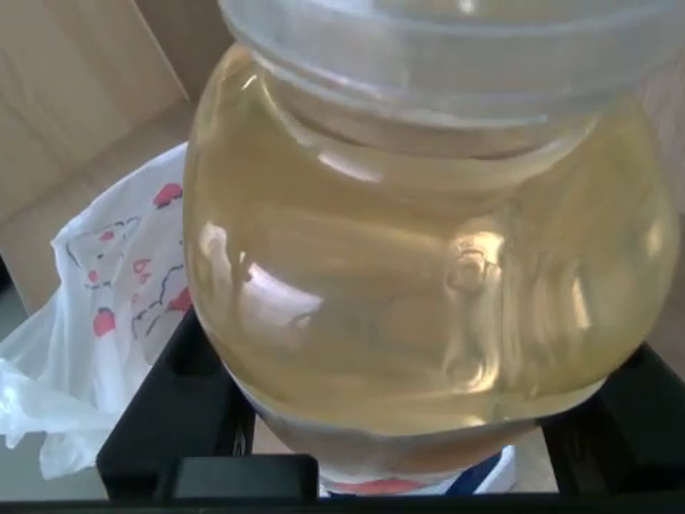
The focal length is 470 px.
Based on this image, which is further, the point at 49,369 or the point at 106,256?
the point at 106,256

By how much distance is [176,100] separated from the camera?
0.711 m

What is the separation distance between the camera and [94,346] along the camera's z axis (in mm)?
352

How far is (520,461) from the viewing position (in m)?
0.311

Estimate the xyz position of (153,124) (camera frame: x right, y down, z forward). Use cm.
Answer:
(-28.9, -20.2, 70.7)

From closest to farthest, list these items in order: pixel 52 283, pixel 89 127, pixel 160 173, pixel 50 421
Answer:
1. pixel 50 421
2. pixel 160 173
3. pixel 52 283
4. pixel 89 127

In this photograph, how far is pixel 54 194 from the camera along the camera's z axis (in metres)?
0.646

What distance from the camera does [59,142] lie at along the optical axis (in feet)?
2.095

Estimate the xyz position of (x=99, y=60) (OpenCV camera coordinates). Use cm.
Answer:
(-32.7, -26.5, 62.0)

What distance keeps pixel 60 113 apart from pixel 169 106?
0.149 metres

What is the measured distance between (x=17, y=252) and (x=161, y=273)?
284 mm

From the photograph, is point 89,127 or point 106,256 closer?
point 106,256

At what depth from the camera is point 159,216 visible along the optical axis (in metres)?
0.405

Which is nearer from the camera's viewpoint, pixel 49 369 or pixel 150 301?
pixel 49 369

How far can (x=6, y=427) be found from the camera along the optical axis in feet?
0.875

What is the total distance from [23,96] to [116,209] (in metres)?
0.363

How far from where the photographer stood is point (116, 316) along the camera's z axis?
39.7cm

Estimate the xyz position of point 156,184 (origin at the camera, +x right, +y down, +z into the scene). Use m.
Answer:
(-0.149, -0.058, 0.371)

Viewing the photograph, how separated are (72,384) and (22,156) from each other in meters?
0.452

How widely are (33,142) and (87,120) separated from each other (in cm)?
7.4

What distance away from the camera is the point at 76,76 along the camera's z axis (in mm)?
613

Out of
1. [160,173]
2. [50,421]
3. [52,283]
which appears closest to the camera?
[50,421]

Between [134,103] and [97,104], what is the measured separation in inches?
1.99
